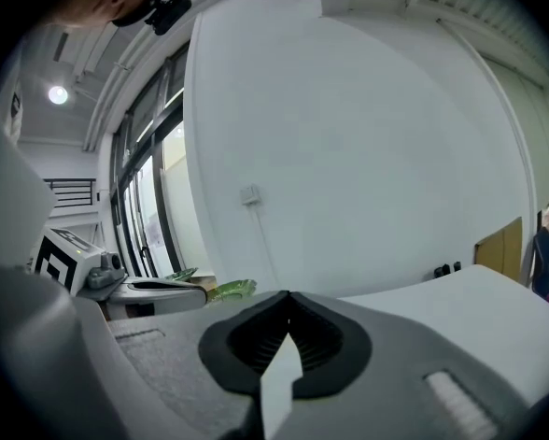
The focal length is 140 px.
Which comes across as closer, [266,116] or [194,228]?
[266,116]

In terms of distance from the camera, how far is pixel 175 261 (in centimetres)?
138.4

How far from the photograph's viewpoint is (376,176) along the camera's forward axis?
46.7 cm

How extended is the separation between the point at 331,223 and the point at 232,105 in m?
0.821

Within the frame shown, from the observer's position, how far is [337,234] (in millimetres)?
543

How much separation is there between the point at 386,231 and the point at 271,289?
596mm

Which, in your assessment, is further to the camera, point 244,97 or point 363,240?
point 244,97

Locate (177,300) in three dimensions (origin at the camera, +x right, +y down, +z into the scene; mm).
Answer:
(-105, 85, 125)

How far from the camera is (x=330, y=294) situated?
568 millimetres

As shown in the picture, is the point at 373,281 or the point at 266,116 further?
the point at 266,116

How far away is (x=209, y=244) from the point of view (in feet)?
2.498

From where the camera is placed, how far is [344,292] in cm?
54.4

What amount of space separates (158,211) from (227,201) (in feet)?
4.074

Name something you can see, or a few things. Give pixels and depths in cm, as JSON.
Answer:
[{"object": "green dish", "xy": [230, 287], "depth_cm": 42.8}]

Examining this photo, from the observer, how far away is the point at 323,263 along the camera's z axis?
1.881 feet

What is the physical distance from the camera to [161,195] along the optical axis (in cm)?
140.9

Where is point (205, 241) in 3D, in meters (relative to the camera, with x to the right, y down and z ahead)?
(-0.394, 0.121, 0.769)

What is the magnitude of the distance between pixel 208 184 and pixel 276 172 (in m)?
0.404
